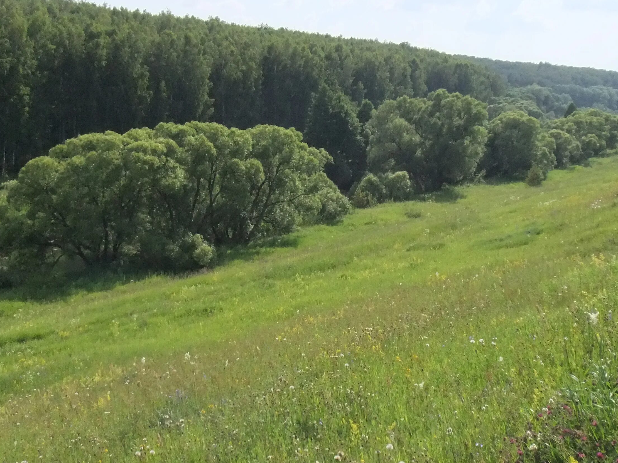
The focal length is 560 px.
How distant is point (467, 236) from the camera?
2707 centimetres

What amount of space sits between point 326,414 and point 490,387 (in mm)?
1744

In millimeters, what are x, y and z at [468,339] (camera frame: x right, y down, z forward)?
(2151, 1464, 7458)

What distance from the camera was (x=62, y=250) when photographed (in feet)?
114

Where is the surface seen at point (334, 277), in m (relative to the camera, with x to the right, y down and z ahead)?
(1.03, 1.85, 22.38)

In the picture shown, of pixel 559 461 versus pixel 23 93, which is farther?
pixel 23 93

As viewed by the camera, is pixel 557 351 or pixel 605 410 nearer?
pixel 605 410

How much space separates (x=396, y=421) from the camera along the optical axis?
5.26 metres

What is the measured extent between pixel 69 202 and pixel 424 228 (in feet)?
67.5

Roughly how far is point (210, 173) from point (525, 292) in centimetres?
2899

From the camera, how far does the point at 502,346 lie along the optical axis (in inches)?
261

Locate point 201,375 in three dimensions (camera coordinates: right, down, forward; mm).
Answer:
(-1852, 2502, 9888)

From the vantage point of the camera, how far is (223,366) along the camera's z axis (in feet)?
33.7

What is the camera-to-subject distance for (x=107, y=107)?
6507 centimetres

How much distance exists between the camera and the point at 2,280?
103 ft

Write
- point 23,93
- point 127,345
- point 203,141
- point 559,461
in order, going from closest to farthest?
point 559,461 → point 127,345 → point 203,141 → point 23,93

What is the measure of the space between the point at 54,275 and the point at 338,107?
44340mm

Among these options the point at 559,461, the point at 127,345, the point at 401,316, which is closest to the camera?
the point at 559,461

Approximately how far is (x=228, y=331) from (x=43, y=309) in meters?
14.0

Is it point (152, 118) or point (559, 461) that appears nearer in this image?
point (559, 461)

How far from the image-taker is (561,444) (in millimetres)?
3550

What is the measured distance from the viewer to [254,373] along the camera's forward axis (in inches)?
357

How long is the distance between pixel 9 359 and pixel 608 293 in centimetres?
1660
